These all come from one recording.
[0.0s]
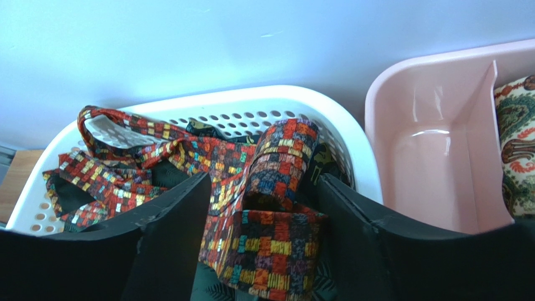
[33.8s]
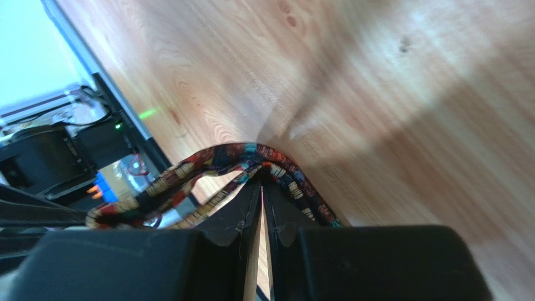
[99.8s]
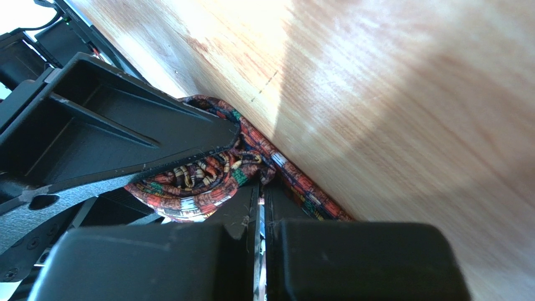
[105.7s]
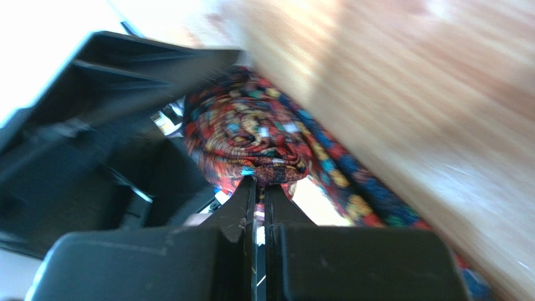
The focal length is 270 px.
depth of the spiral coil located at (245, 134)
13 cm
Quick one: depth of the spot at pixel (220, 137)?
13 cm
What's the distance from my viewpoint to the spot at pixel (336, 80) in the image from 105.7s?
9 cm
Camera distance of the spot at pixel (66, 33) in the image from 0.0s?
20 cm
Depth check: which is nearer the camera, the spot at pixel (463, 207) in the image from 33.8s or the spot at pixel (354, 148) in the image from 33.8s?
The spot at pixel (463, 207) in the image from 33.8s
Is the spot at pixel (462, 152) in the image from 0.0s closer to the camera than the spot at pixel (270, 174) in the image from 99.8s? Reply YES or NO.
NO
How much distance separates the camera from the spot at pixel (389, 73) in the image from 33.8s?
7 cm
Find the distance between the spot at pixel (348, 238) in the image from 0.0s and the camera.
9 cm
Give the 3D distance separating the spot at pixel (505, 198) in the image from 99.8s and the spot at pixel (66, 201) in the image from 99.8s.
14 cm
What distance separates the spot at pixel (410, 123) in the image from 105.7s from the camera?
7 cm
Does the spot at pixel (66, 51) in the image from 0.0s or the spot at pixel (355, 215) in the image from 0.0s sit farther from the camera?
The spot at pixel (66, 51) in the image from 0.0s
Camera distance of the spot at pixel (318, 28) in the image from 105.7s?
8 cm
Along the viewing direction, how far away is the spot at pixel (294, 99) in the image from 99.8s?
7 cm
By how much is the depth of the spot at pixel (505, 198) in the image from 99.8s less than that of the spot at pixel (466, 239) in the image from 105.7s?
4 cm
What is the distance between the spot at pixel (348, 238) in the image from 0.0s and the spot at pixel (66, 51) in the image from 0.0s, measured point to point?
26 cm
